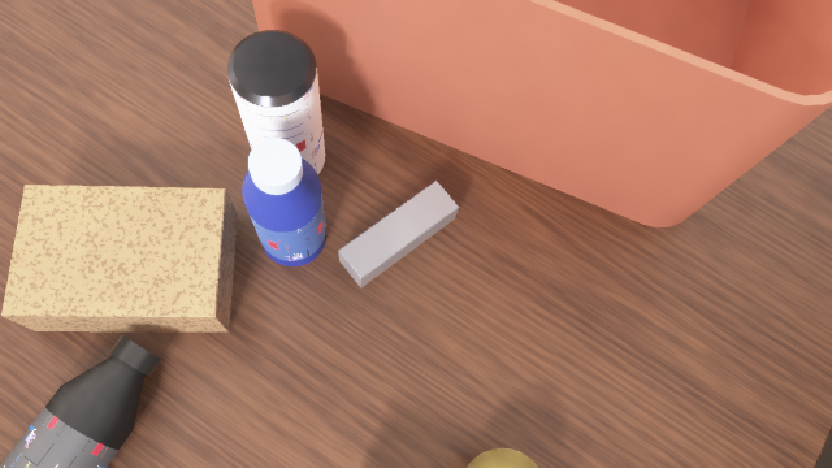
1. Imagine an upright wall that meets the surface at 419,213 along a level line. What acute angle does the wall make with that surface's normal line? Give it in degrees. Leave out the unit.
0
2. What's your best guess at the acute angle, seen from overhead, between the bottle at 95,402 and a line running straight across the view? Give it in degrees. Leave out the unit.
60
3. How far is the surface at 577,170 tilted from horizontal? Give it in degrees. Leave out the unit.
90
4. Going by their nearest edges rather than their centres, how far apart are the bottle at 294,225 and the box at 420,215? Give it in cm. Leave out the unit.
1.5
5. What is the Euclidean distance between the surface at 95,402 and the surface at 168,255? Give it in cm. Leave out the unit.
10.0
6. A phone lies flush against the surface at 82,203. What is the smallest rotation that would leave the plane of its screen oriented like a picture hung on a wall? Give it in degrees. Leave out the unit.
90
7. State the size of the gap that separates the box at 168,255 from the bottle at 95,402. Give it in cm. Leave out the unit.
0.7
